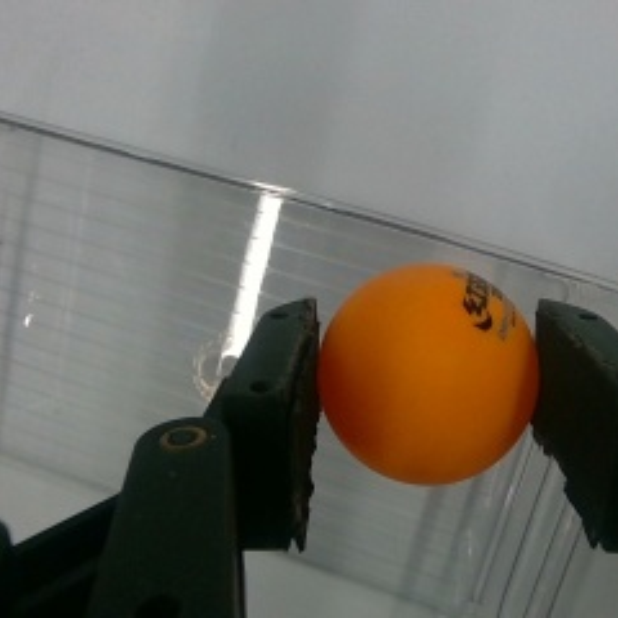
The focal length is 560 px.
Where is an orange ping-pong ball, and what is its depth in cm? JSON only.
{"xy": [426, 374], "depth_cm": 8.0}
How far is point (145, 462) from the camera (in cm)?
6.2
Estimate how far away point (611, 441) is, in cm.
6.9
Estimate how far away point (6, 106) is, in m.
0.242
